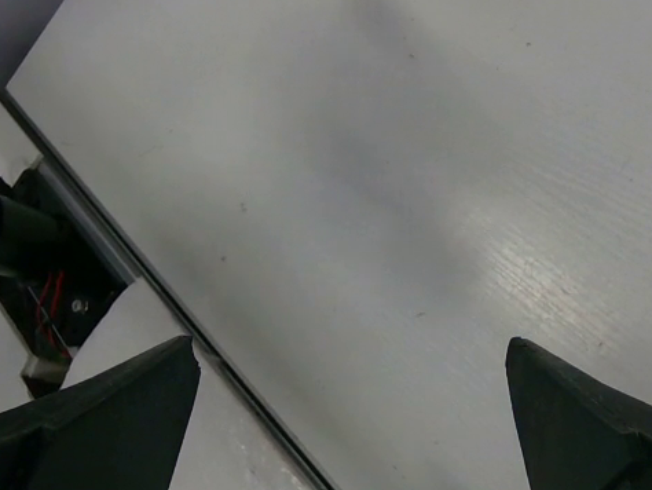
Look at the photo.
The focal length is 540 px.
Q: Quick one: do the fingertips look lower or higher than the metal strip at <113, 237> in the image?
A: lower
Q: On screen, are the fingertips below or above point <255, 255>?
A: below
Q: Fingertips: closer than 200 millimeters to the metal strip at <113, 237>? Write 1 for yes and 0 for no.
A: 0
